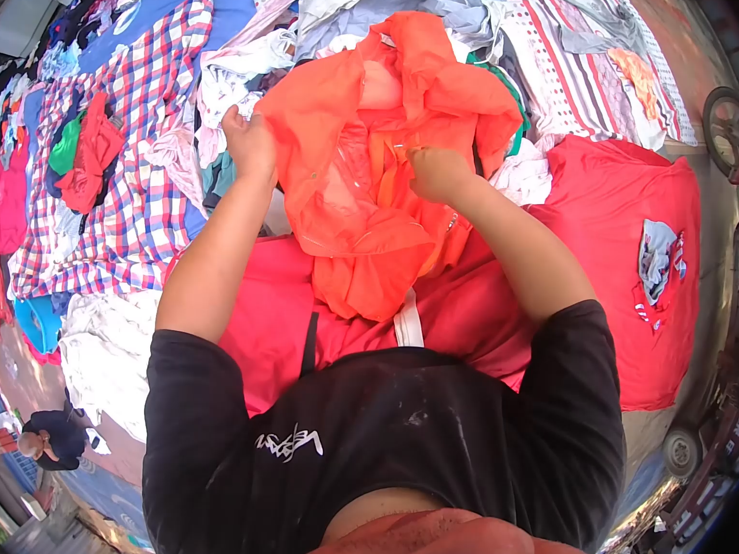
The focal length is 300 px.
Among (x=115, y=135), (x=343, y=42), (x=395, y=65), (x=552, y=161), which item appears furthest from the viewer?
(x=115, y=135)

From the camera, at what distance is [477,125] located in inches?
20.86

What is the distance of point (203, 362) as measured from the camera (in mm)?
289

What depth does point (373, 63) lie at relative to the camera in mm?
414

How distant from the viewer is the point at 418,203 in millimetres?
537

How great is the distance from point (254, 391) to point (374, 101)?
0.542 metres

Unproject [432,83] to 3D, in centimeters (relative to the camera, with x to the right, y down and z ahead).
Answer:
(10.9, -30.8, 39.4)

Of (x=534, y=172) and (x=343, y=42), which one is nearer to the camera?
(x=343, y=42)

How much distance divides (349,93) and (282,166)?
0.163m

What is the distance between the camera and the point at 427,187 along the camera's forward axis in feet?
1.299

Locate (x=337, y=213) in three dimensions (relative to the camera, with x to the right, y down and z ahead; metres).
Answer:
(-0.054, -0.107, 0.485)

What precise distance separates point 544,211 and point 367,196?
0.347m

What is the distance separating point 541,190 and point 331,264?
2.004 ft

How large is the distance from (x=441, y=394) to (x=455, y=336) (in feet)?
0.465

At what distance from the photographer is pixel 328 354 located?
0.444 meters

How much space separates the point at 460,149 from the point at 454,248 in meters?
0.197

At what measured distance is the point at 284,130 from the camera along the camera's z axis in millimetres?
410

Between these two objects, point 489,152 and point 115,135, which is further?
point 115,135

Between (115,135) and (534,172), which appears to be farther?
(115,135)

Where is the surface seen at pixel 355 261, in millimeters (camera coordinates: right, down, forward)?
(-26, -29, 546)

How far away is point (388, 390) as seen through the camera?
33.0 centimetres

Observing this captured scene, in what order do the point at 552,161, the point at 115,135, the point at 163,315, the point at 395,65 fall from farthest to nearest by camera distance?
the point at 115,135, the point at 552,161, the point at 395,65, the point at 163,315

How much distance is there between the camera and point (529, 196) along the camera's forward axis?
673 mm
